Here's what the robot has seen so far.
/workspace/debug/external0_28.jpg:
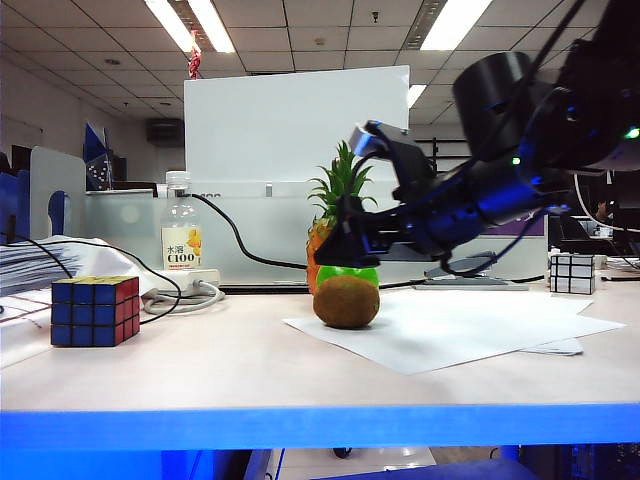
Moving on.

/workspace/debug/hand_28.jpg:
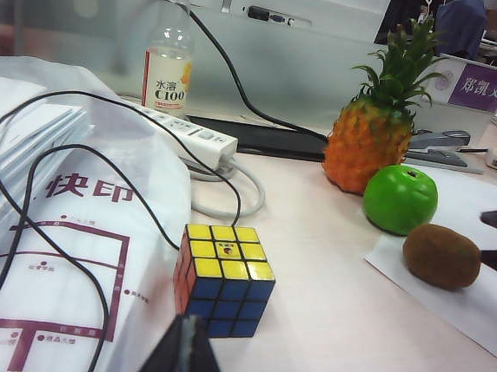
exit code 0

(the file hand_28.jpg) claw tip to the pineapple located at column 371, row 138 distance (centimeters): 43.5
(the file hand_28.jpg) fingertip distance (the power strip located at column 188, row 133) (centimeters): 39.2
